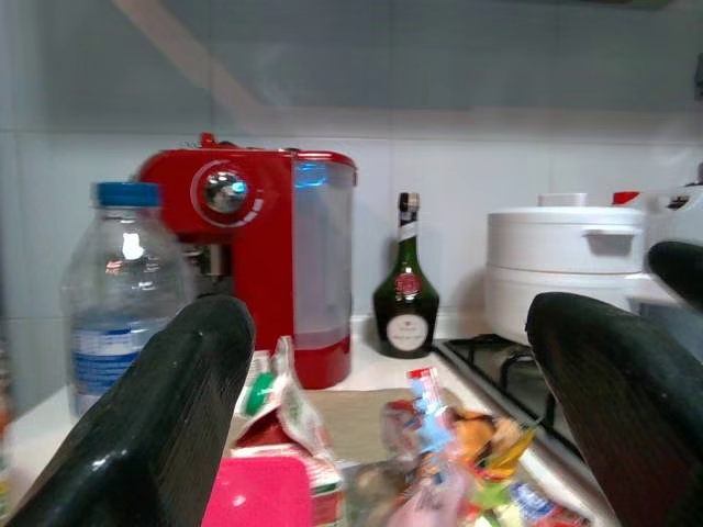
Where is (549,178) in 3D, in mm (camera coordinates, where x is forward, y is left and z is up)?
(749, -326, 143)

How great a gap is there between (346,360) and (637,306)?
33.9cm

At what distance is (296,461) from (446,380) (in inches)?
13.49

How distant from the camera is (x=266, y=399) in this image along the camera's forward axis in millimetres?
250

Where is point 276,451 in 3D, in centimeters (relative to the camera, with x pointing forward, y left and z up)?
(23.5, 4.1, -9.9)

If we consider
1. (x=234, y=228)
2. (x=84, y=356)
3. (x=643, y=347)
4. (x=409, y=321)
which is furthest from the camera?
(x=409, y=321)

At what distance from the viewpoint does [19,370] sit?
2.149 ft

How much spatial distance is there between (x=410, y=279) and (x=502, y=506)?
42.9 centimetres

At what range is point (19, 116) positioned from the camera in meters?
0.62

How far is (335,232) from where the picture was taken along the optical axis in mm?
526

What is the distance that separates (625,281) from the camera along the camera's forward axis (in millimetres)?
495

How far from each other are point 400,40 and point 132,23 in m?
0.39

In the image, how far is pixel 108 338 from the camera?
0.20 m

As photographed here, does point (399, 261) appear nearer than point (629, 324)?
No

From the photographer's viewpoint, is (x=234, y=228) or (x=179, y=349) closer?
(x=179, y=349)

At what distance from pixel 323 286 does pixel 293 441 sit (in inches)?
10.87

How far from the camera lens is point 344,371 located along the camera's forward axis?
541 millimetres

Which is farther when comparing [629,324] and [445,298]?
[445,298]

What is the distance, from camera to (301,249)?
0.50 metres

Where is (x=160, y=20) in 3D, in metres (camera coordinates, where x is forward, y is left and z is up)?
(0.633, 0.276, 0.345)

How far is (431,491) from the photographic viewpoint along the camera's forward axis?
0.22m

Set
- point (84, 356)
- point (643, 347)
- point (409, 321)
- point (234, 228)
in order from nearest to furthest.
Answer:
point (643, 347) < point (84, 356) < point (234, 228) < point (409, 321)

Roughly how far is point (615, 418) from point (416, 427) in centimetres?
19.2
